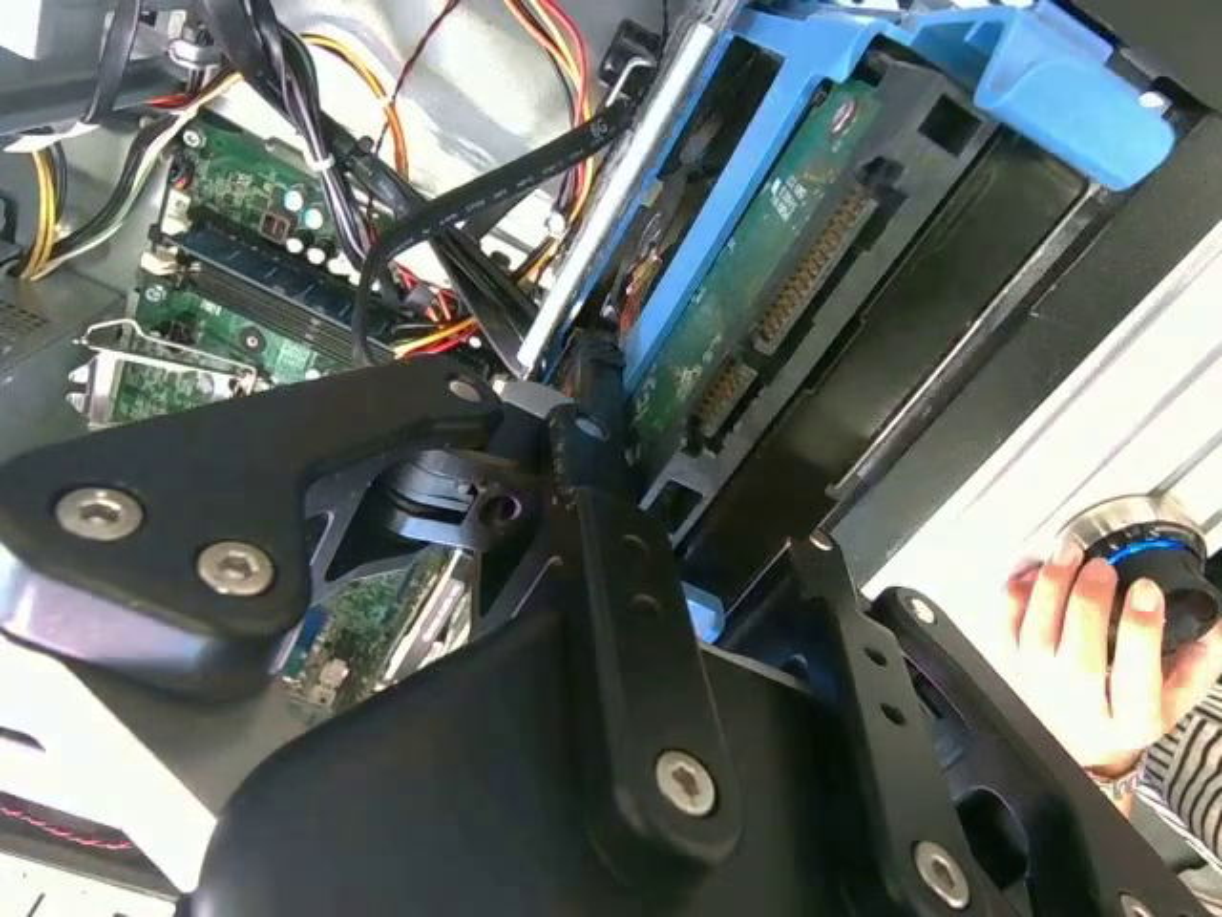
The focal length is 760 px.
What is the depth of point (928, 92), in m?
0.09
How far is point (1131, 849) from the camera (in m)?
0.08
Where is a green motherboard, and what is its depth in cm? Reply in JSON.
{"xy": [694, 381], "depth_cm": 12.5}
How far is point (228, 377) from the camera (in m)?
0.34
